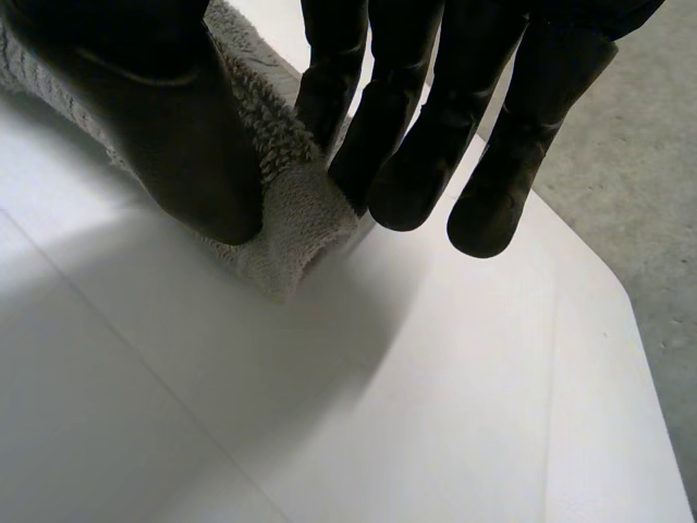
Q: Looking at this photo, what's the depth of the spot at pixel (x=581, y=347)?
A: 0.312 m
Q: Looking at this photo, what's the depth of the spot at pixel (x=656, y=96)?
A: 0.475 m
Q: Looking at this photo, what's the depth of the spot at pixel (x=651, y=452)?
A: 0.292 m
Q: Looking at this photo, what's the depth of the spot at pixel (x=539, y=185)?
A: 0.561 m
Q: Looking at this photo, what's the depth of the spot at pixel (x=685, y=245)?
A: 0.515 m
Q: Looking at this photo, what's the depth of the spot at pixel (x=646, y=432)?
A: 0.307 m
